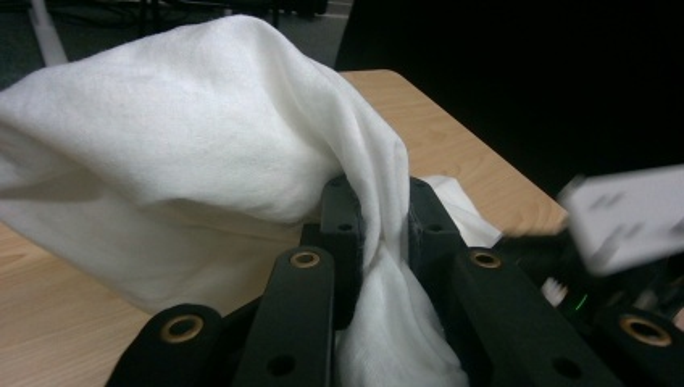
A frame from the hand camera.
Compute the norm of the vector from the surface at 621,233 to the cloth at 202,137. (Unit: centimetres) No need to be exact.
~19 cm
Compute the norm of the vector from the surface at 641,224 to the surface at 392,249. (Unit: centimetres) No need to be exact.
~15 cm
Compute the norm of the vector from the surface at 544,237 to the surface at 639,184. (Unit: centimetres) No need to be exact.
~6 cm
Compute the norm of the vector from the surface at 568,271 to the surface at 367,328. (Unit: centimetres) No need to be exact.
~18 cm
I want to know how far the surface at 392,249 is from the camera. (Unit: centimetres) No need to be exact.
~9 cm
between the cloth at 202,137 and the surface at 621,233 which is further from camera
the surface at 621,233
Is the surface at 367,328 at less than 13 cm from the camera? Reply YES or NO.
YES
